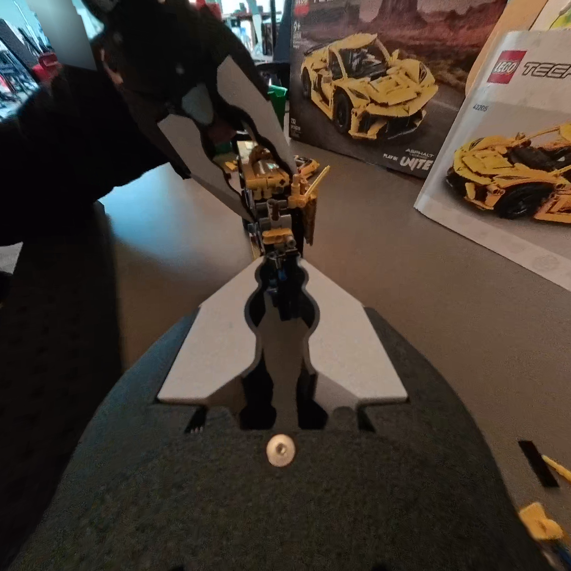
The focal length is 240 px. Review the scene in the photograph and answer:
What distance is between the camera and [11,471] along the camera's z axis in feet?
0.485

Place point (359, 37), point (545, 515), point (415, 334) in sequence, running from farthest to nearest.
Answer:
1. point (359, 37)
2. point (415, 334)
3. point (545, 515)

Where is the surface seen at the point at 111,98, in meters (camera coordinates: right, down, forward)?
(-0.169, -0.181, 0.231)

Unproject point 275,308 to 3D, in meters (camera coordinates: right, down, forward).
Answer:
(-0.011, 0.024, 0.252)

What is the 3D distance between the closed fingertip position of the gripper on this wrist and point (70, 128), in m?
0.276

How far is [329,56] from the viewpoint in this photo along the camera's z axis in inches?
18.12

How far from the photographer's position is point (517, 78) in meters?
0.244

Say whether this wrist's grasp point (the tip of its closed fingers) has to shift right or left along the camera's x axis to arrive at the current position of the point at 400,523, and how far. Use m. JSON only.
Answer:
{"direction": "right", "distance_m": 0.020}

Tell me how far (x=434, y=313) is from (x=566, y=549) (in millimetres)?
159

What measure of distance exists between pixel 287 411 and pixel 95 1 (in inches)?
11.63

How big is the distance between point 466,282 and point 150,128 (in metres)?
0.337

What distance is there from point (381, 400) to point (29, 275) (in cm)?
38.0

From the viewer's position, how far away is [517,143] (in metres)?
0.257

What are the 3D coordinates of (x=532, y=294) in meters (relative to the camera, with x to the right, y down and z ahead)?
(0.260, 0.009, 0.252)

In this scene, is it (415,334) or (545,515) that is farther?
(415,334)

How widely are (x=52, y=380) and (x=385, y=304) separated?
0.299 meters

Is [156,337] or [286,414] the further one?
[156,337]

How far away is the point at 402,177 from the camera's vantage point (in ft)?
1.497

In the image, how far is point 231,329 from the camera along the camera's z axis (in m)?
0.085

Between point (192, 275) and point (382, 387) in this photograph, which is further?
point (192, 275)

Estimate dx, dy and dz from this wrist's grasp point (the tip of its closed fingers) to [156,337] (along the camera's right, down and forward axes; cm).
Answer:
(-12.5, 6.6, 8.2)

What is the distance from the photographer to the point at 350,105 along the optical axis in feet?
1.547

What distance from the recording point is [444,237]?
0.325 metres

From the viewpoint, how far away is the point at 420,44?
1.166 feet

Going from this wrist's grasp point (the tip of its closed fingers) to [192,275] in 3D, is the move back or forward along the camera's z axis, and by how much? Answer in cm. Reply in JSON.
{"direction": "forward", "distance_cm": 14.0}

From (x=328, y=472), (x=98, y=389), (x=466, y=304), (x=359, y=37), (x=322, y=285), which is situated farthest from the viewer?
(x=359, y=37)

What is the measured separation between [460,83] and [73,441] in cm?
58.3
